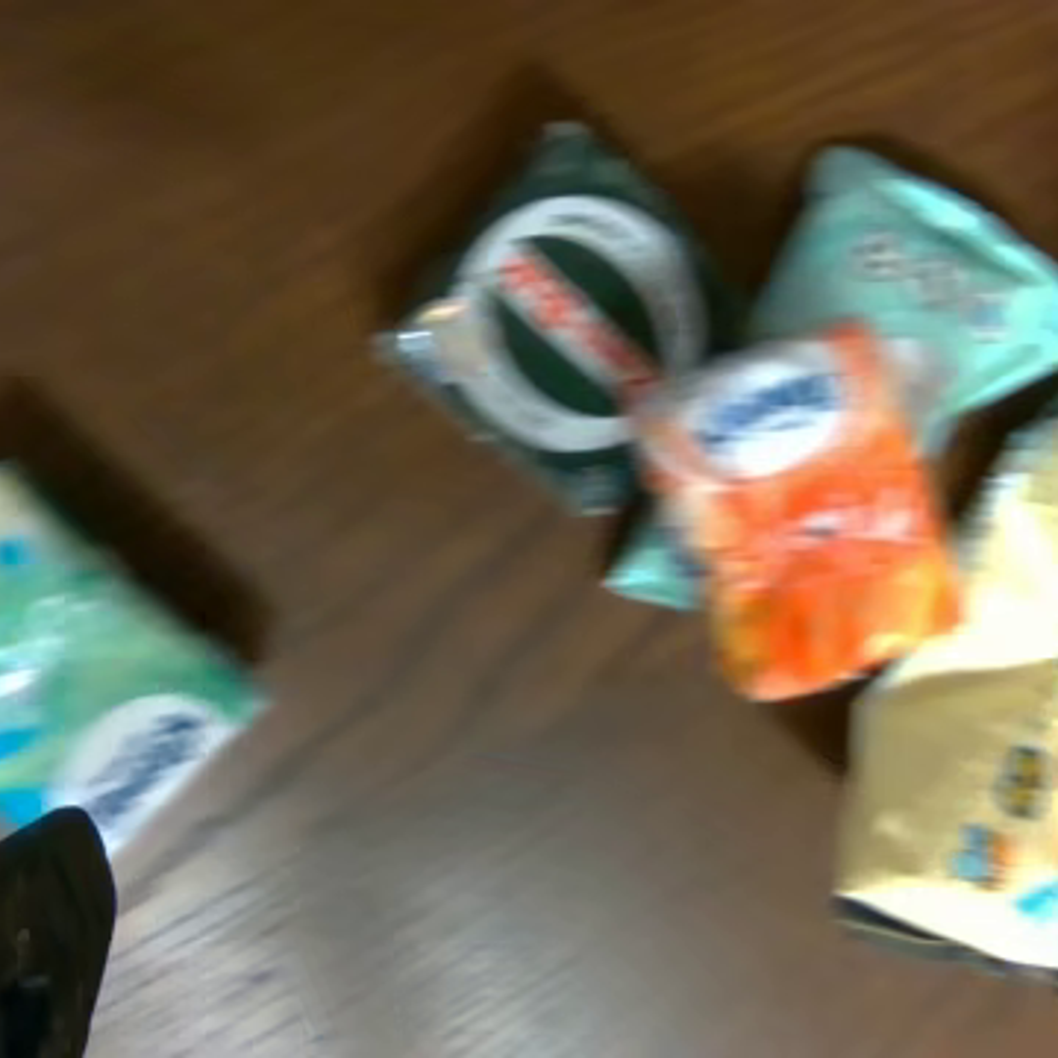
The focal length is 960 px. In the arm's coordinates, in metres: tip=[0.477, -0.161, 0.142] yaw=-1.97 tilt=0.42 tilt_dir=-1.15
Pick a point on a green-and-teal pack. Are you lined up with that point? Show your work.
Green-and-teal pack: at (577, 307)
Spot straight below the gripper: (404, 592)
Offset right in the picture ≈ 0.036 m
Offset up in the picture ≈ 0.067 m
Picture right, in the arm's axes = (cos(yaw), sin(yaw)) = (cos(-1.97), sin(-1.97)) = (-0.389, -0.921)
Picture up, in the arm's axes = (-sin(yaw), cos(yaw)) = (0.921, -0.389)
Move = offset right · picture right + offset up · picture up = 0.036 · (-0.389, -0.921) + 0.067 · (0.921, -0.389) = (0.048, -0.059) m
Goal = tip + move = (0.477, -0.161) + (0.048, -0.059) = (0.525, -0.220) m
Length of the move = √(0.048² + (-0.059)²) = 0.076 m
Lined up (within 0.02 m)? 0.076 ≥ 0.02, so no
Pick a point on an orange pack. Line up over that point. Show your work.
Orange pack: at (789, 474)
Spot straight below the gripper: (404, 592)
Offset right in the picture ≈ 0.073 m
Offset up in the picture ≈ 0.032 m
Picture right, in the arm's axes = (cos(yaw), sin(yaw)) = (cos(-1.97), sin(-1.97)) = (-0.389, -0.921)
Picture up, in the arm's axes = (-sin(yaw), cos(yaw)) = (0.921, -0.389)
Move = offset right · picture right + offset up · picture up = 0.073 · (-0.389, -0.921) + 0.032 · (0.921, -0.389) = (0.001, -0.080) m
Goal = tip + move = (0.477, -0.161) + (0.001, -0.080) = (0.478, -0.241) m
Length of the move = √(0.001² + (-0.080)²) = 0.080 m
Lined up already (within 0.02 m)? 0.080 ≥ 0.02, so no
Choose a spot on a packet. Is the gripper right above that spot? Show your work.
Packet: at (69, 703)
Spot straight below the gripper: (404, 592)
Offset right in the picture ≈ -0.070 m
Offset up in the picture ≈ -0.012 m
Picture right, in the arm's axes = (cos(yaw), sin(yaw)) = (cos(-1.97), sin(-1.97)) = (-0.389, -0.921)
Picture up, in the arm's axes = (-sin(yaw), cos(yaw)) = (0.921, -0.389)
Move = offset right · picture right + offset up · picture up = -0.070 · (-0.389, -0.921) + (-0.012) · (0.921, -0.389) = (0.016, 0.069) m
Goal = tip + move = (0.477, -0.161) + (0.016, 0.069) = (0.493, -0.092) m
Length of the move = √(0.016² + 0.069²) = 0.071 m
Lined up (within 0.02 m)? 0.071 ≥ 0.02, so no
